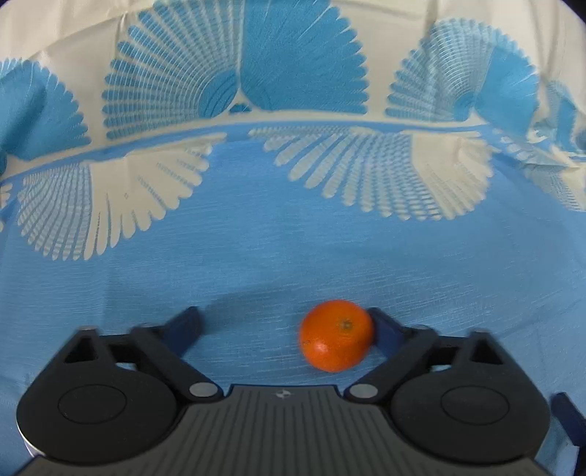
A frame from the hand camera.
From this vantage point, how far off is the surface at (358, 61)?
218 mm

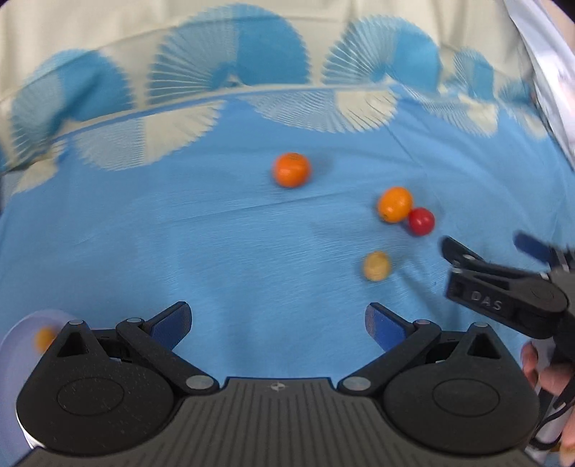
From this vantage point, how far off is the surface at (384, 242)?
244 mm

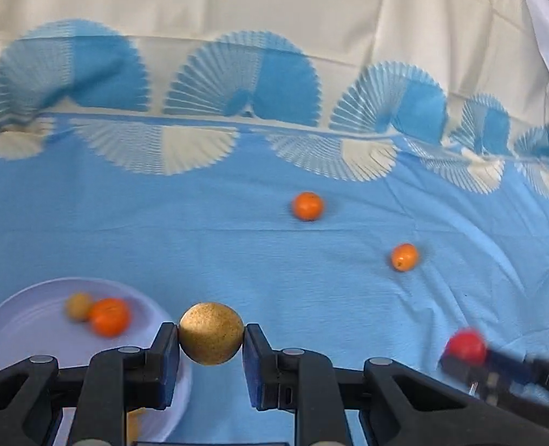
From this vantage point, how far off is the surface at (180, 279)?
413 mm

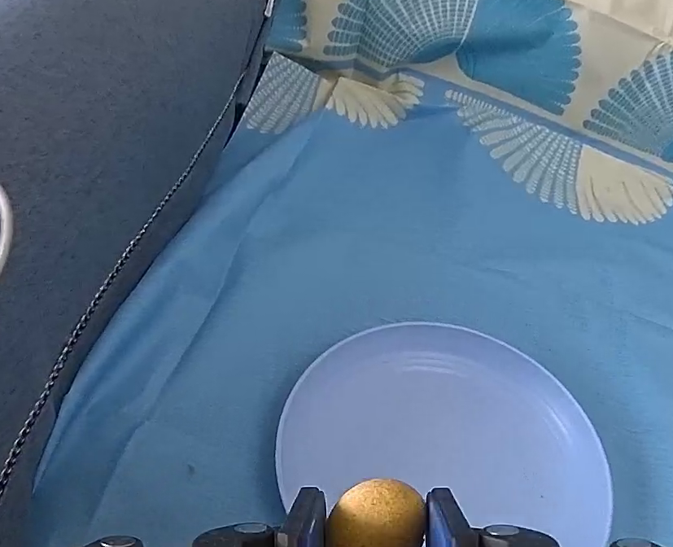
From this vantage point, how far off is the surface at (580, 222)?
516 mm

